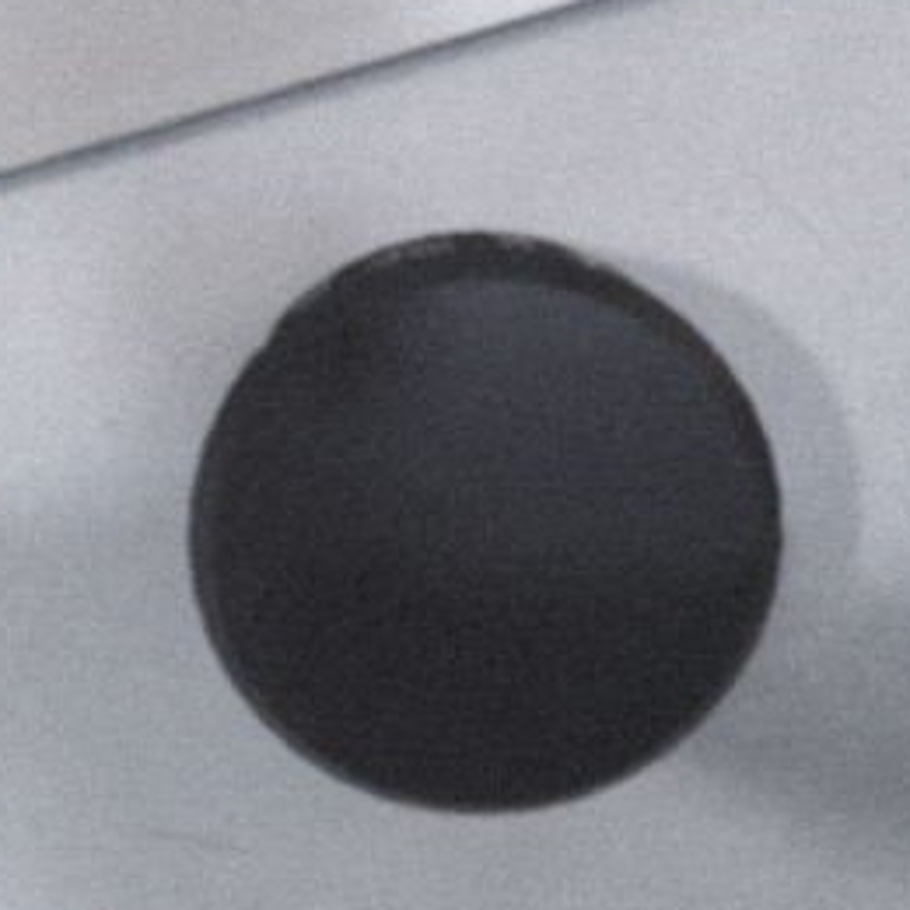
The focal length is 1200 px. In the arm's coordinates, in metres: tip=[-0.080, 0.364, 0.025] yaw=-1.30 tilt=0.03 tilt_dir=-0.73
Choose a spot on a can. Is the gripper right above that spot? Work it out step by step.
Can: at (484, 526)
Where the gripper would land: (406, 517)
Offset right in the picture ~ 0.011 m
Offset up in the picture ~ -0.001 m
Picture right, in the arm's axes = (cos(yaw), sin(yaw)) = (cos(-1.30), sin(-1.30)) = (0.267, -0.964)
Picture up, in the arm's axes = (-sin(yaw), cos(yaw)) = (0.964, 0.267)
Move = offset right * picture right + offset up * picture up = 0.011 * (0.267, -0.964) + (-0.001) * (0.964, 0.267) = (0.002, -0.011) m
New position = tip + move = (-0.080, 0.364) + (0.002, -0.011) = (-0.078, 0.353) m
Length of the move = sqrt(0.002**2 + (-0.011)**2) = 0.011 m
Lined up (within 0.02 m)? 0.011 < 0.02, so yes
